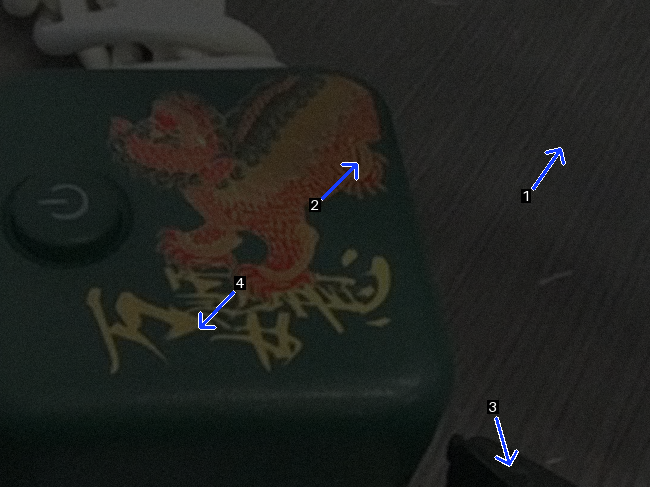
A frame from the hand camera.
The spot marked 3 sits 134 millimeters from the camera.
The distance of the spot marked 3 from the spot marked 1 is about 159 millimeters.
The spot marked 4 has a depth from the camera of 113 millimeters.
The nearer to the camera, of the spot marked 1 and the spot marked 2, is the spot marked 2.
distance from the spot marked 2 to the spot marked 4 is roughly 32 millimeters
